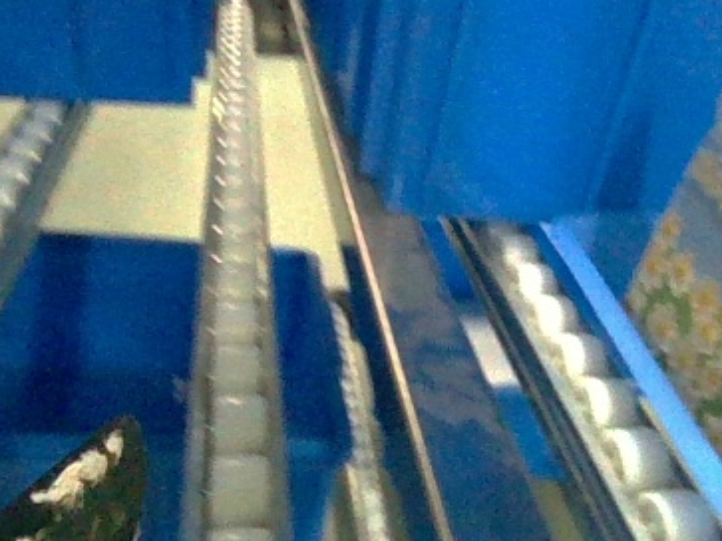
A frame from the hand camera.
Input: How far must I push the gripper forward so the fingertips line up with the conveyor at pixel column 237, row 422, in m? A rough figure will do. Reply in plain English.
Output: Roughly 0.17 m.
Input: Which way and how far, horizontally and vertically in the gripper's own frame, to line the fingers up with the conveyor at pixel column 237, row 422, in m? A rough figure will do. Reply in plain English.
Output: The sideways and vertical offset from the gripper's axis to the conveyor at pixel column 237, row 422 is 0.08 m to the left and 0.16 m down.
